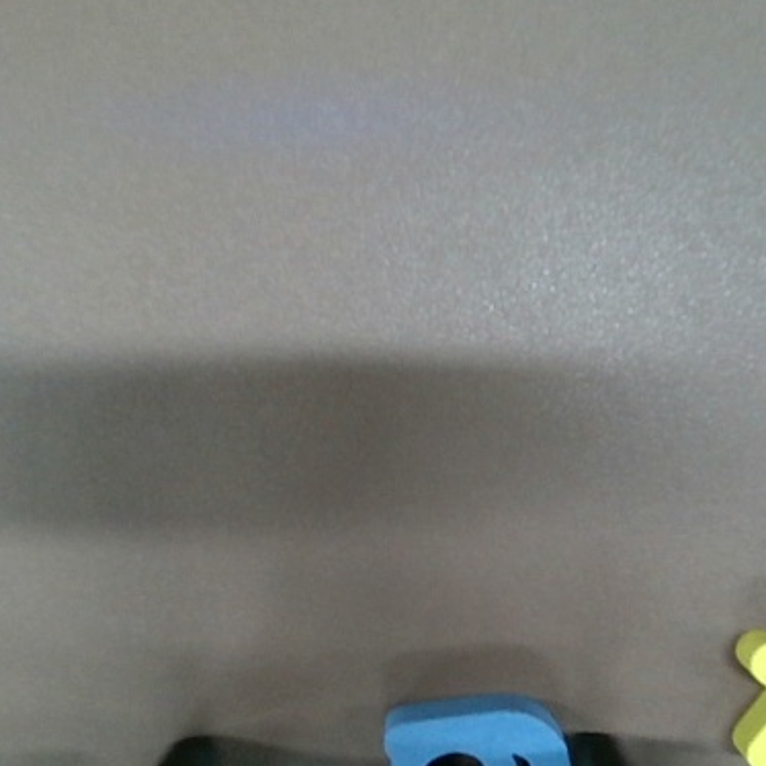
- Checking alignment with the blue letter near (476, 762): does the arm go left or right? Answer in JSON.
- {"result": "right"}
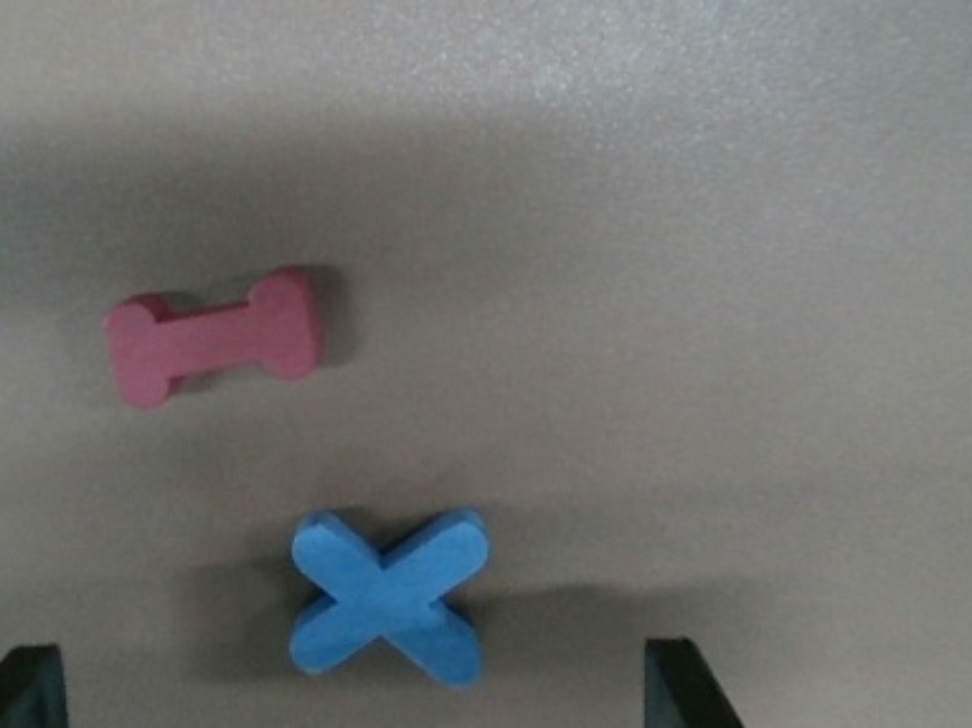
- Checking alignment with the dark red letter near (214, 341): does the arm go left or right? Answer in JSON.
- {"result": "left"}
